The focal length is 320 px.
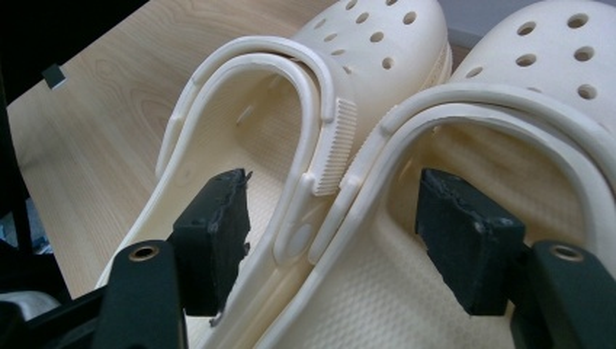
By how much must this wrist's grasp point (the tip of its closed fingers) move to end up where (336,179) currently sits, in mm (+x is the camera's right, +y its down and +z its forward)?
(3, -4, 13)

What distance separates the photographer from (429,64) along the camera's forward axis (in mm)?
169

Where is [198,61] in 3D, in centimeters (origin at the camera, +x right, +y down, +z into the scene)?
(-10.7, -11.1, 31.0)

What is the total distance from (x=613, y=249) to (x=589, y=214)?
0.011 meters

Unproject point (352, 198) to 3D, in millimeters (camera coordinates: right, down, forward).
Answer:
(16, 9, 112)

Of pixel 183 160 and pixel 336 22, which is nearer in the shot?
pixel 183 160

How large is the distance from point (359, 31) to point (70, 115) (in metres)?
0.311

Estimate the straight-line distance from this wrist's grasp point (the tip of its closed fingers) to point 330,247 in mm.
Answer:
22

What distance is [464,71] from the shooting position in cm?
14.5

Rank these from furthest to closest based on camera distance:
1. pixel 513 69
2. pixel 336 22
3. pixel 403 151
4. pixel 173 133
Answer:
pixel 336 22, pixel 173 133, pixel 513 69, pixel 403 151

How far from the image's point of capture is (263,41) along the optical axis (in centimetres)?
12.3

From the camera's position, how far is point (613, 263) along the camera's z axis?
0.216 feet

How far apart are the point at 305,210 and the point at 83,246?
200 millimetres

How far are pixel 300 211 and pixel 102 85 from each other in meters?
0.324

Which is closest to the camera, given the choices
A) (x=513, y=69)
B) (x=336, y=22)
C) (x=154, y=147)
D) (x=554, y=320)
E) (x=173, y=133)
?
(x=554, y=320)

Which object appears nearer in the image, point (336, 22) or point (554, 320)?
point (554, 320)

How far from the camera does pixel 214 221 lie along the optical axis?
72mm

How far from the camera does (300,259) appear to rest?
13.4 centimetres

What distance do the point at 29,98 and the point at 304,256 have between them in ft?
1.344

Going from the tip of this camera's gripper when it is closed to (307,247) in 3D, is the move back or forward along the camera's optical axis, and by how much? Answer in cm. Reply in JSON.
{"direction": "forward", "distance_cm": 2.1}

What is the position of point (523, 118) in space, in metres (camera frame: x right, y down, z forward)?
(0.056, -0.014, 0.081)

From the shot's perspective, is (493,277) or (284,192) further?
(284,192)

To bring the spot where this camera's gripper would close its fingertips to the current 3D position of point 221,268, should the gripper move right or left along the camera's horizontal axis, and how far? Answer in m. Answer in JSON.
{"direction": "left", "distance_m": 0.029}

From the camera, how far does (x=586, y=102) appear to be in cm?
11.6

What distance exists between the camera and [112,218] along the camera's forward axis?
236mm

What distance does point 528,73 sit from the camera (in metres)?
0.128

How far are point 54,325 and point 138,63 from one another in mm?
341
